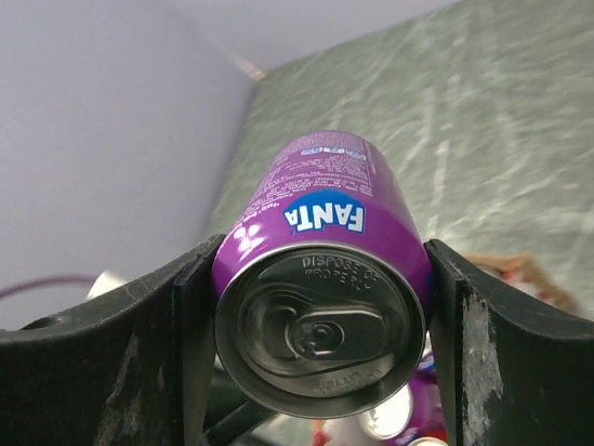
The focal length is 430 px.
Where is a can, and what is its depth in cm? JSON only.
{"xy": [322, 270], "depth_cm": 10.6}
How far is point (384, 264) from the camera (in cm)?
10.4
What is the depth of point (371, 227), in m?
0.111
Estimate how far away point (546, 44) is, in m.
0.560
